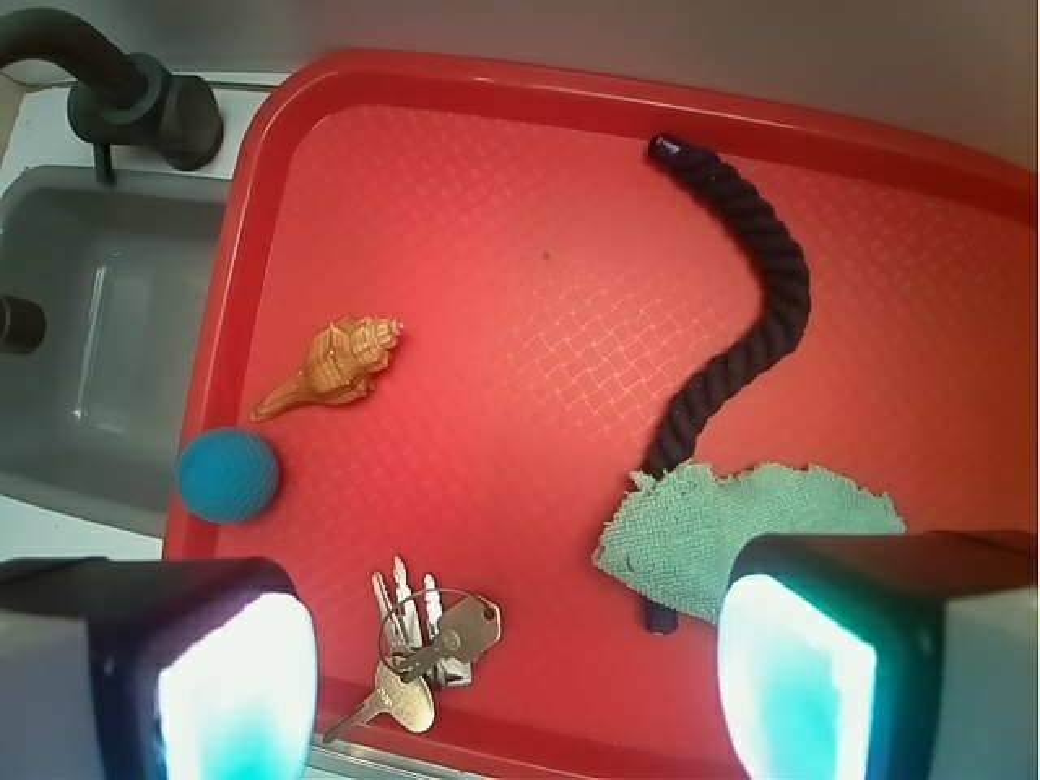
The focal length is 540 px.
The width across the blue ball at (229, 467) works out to 4.1 cm.
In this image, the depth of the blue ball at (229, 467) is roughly 22.4 cm.
